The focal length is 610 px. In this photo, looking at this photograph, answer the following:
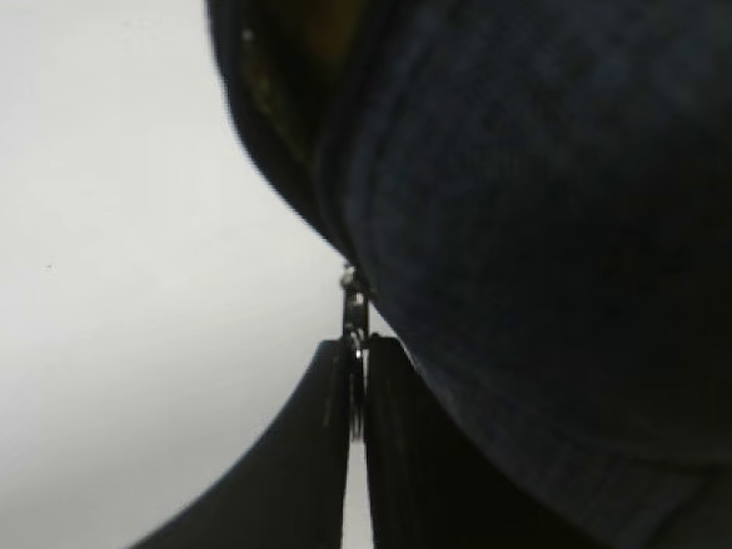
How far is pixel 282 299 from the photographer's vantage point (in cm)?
21.1

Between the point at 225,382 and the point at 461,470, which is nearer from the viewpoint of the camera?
the point at 461,470

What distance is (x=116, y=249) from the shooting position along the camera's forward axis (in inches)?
9.15

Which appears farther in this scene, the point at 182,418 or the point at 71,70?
the point at 71,70

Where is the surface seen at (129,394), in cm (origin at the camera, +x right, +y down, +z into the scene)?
(-7.6, 3.9, 20.1)

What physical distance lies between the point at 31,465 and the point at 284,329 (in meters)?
0.09

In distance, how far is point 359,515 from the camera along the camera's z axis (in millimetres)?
173

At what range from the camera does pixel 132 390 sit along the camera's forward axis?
0.662 feet

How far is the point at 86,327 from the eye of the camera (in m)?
0.22

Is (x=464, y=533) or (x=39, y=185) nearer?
(x=464, y=533)

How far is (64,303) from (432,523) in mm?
196

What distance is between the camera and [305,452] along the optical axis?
0.264ft

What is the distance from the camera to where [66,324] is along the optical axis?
0.715ft

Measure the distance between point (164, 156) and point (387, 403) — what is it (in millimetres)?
195

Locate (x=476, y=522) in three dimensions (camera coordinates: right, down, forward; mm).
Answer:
(11, 26, 65)

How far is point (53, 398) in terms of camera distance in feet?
0.67

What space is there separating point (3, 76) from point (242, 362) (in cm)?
20.7

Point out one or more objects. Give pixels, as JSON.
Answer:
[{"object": "ring", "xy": [355, 345]}]
